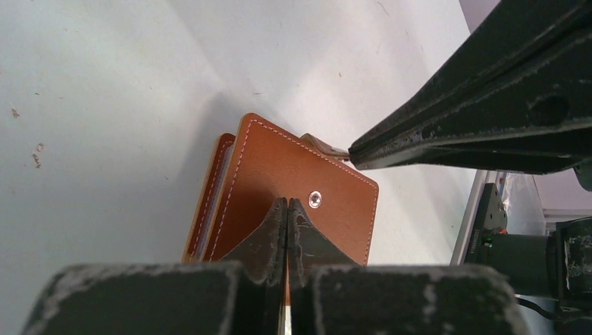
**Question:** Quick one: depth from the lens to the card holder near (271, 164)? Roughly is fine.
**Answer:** Approx. 15 cm

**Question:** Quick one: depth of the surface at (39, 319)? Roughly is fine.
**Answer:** Approx. 3 cm

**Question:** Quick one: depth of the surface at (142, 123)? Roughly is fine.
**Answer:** Approx. 13 cm

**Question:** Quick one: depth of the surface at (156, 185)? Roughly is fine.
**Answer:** Approx. 13 cm

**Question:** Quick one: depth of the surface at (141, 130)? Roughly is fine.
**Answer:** Approx. 13 cm

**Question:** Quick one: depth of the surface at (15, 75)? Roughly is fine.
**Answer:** Approx. 10 cm

